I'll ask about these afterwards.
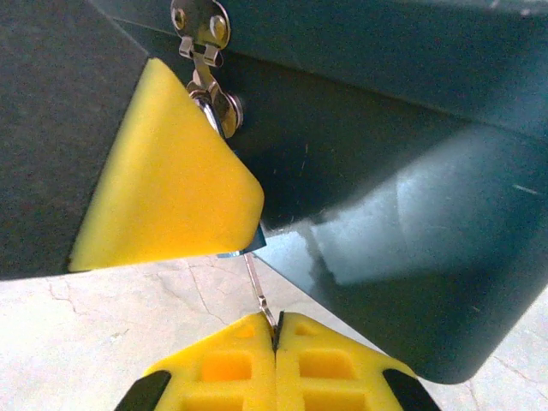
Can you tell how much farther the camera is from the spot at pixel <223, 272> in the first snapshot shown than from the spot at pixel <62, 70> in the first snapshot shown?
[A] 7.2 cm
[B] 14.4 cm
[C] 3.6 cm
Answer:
B
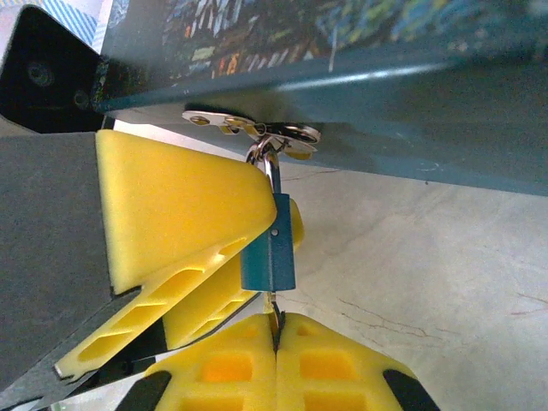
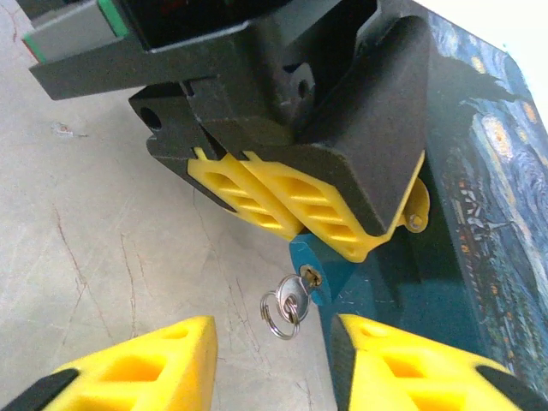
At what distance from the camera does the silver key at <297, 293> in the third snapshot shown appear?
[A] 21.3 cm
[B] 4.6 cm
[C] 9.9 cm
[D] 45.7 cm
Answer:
C
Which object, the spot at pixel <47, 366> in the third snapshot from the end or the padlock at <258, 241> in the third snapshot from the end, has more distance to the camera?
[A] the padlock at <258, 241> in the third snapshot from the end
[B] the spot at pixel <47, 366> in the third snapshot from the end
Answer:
B
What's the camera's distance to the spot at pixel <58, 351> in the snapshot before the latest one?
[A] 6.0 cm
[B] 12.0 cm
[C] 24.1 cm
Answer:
A
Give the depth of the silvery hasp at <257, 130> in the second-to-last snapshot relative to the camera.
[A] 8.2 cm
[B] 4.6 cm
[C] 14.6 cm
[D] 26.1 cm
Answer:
A
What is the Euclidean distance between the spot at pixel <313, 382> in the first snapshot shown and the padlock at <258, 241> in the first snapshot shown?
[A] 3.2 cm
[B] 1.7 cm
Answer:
A
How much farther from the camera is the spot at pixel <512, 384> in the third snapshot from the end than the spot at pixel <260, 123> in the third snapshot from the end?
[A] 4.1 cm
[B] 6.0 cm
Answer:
A
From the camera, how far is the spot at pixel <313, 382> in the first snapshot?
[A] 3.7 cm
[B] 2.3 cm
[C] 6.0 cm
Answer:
C
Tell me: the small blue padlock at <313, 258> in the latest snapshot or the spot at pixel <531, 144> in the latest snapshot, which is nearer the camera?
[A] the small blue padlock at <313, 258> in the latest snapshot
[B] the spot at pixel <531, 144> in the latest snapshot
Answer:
A
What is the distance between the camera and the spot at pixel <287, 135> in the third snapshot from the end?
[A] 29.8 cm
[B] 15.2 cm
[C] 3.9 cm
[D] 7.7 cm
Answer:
D
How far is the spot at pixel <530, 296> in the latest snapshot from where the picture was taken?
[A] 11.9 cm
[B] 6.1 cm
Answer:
A
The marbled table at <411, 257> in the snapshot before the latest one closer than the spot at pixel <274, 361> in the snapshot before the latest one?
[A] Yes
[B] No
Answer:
B
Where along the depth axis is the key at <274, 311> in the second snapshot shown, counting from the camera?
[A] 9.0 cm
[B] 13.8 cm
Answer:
A
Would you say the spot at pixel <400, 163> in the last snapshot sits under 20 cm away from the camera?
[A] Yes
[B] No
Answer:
A
